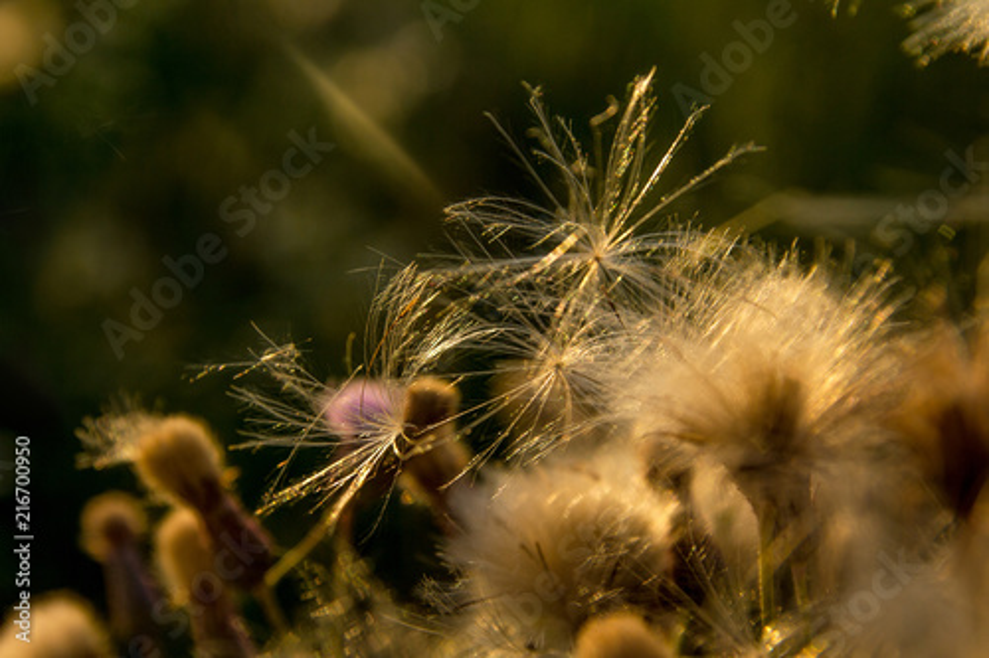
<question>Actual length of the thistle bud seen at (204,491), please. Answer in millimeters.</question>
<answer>Roughly 22 millimeters</answer>
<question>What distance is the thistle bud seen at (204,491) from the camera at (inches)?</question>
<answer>Roughly 7.9 inches</answer>
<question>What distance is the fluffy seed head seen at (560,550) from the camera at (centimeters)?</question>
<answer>Roughly 17.9 centimeters</answer>
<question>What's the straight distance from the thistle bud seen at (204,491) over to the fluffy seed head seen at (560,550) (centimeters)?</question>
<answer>Roughly 4.8 centimeters</answer>
